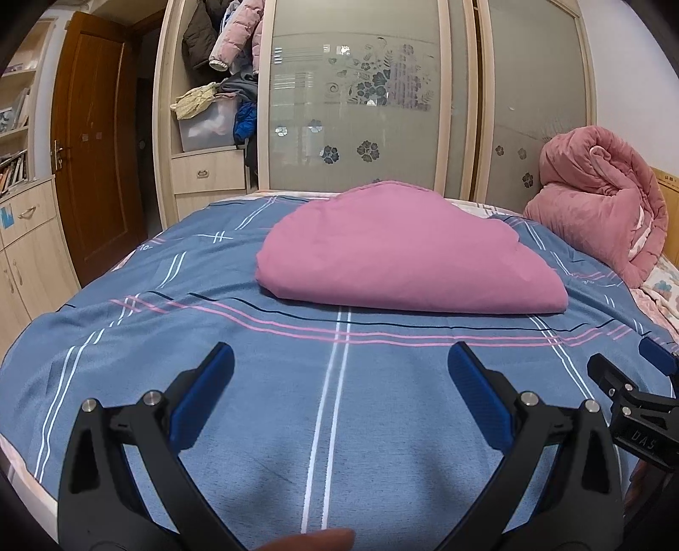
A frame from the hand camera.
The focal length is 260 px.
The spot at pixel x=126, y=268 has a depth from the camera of 40 cm.
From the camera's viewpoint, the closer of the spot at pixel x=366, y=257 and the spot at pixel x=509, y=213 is the spot at pixel x=366, y=257.
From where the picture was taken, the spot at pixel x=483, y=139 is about 94 cm away.
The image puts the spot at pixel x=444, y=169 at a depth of 101 cm.
